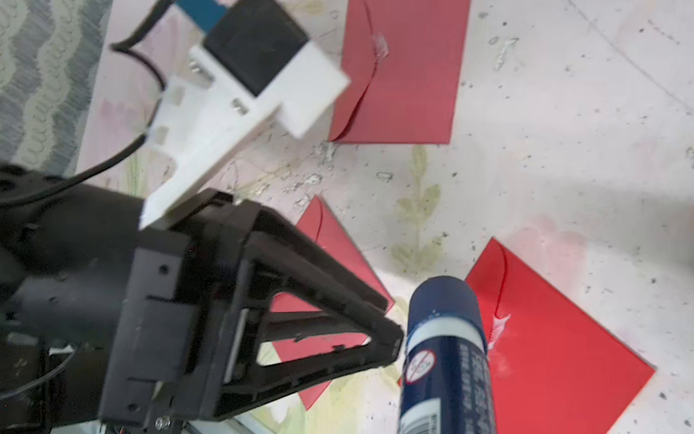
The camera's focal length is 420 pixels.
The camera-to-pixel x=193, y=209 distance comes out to 18.3 centimetres.
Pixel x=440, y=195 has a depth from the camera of 27.2 centimetres.
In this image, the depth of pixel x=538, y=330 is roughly 21.4 centimetres.
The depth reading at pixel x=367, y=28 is 33.9 centimetres.
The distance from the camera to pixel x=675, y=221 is 17.7 centimetres.
